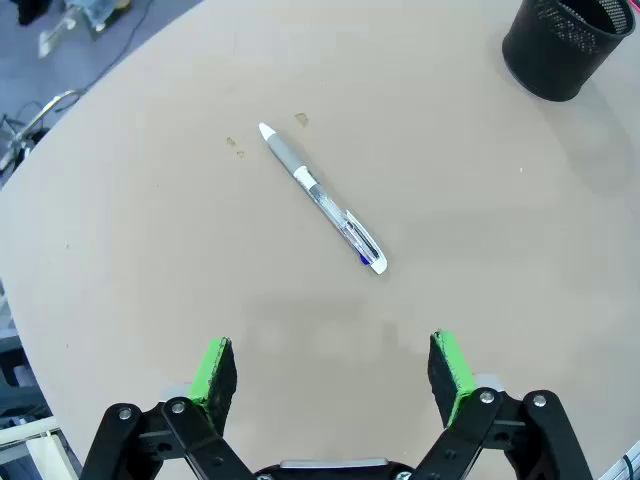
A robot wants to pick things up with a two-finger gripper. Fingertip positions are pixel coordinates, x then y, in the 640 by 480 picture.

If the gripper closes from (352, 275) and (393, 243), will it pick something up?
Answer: No

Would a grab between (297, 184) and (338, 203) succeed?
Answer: No

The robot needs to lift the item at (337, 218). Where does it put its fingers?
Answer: [[299, 208], [335, 179]]

